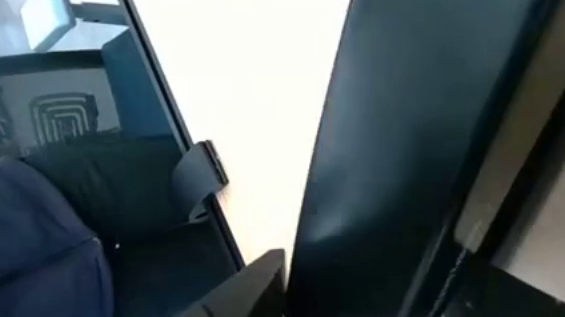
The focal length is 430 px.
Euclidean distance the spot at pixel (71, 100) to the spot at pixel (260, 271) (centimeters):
122
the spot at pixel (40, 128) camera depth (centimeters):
115
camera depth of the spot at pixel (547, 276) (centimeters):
10
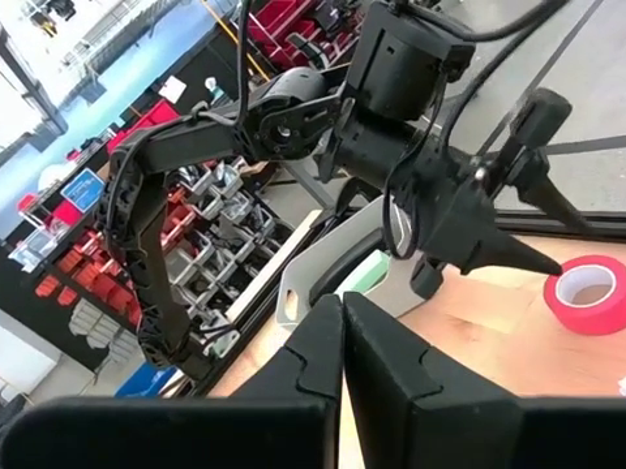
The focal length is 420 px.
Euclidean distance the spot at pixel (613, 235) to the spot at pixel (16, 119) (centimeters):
510
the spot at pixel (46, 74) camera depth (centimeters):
393
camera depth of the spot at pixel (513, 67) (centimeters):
288
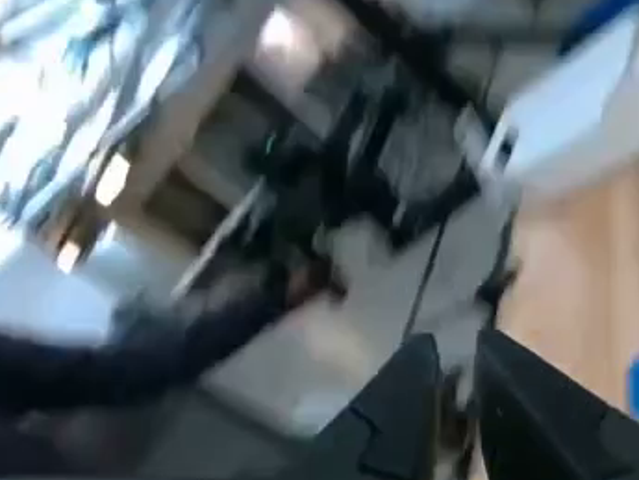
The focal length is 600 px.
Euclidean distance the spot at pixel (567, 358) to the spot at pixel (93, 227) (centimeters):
397
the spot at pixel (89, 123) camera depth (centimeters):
409
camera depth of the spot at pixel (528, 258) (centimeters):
62
